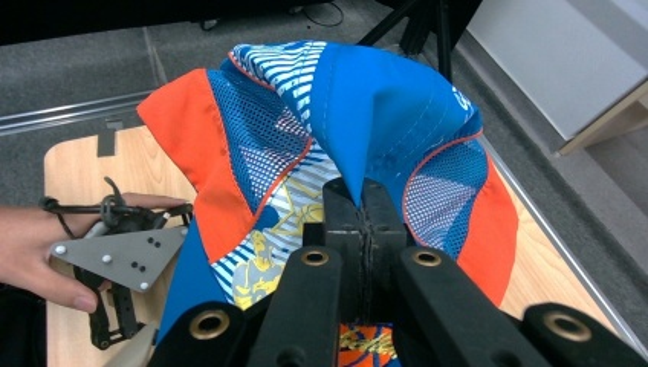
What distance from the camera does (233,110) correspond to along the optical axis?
0.146m

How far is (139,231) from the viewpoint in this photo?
0.277m

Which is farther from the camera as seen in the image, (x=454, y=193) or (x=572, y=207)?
(x=572, y=207)

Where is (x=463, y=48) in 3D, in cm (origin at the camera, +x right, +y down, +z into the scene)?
(68.6, -65.9, 161.4)

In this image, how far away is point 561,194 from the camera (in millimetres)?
1265

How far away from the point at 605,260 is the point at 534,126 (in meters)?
0.580

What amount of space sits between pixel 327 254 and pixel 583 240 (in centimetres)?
145.1

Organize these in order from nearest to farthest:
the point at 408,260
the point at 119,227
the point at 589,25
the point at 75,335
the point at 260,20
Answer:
the point at 408,260 → the point at 119,227 → the point at 75,335 → the point at 589,25 → the point at 260,20

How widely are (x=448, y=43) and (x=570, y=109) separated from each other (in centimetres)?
53.0

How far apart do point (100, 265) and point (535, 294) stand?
467 mm

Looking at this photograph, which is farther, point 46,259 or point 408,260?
point 46,259

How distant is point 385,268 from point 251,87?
99 mm

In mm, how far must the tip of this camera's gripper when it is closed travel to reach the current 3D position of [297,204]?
26

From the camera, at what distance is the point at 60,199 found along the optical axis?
397 millimetres

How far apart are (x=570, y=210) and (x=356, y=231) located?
1478 millimetres

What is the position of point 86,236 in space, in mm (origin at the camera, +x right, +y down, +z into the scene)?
(-199, 45, 277)

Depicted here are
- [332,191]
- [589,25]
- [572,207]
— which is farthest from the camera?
[572,207]

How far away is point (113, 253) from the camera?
24.4 centimetres

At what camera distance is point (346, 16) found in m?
1.676

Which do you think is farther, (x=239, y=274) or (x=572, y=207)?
(x=572, y=207)

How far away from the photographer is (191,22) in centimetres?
140.4

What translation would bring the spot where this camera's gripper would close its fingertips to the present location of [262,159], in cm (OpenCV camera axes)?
(-3.4, -1.6, 2.5)

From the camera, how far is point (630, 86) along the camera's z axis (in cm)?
108.1

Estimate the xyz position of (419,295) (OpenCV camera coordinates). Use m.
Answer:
(0.018, 0.021, 0.061)

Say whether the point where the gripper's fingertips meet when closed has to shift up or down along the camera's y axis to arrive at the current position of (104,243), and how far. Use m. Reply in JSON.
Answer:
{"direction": "down", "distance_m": 0.038}

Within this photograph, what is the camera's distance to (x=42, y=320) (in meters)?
0.421

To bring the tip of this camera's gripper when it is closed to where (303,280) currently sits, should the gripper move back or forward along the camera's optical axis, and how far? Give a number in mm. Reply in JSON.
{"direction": "back", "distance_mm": 49}
